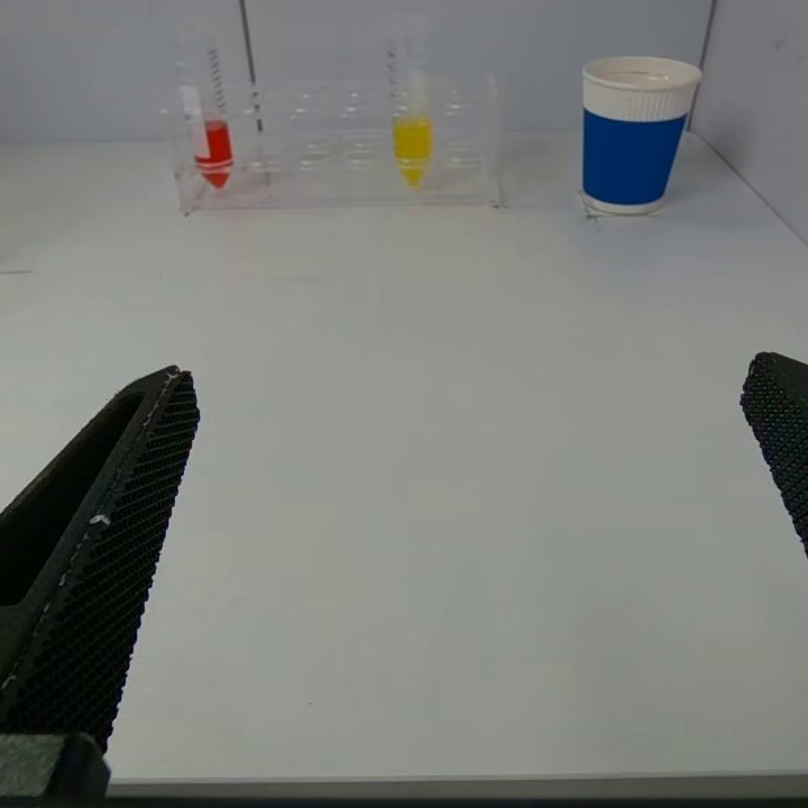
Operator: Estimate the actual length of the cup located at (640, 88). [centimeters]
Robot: 10.9 centimetres
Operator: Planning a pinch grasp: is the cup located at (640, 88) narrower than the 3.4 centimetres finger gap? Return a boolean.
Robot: false
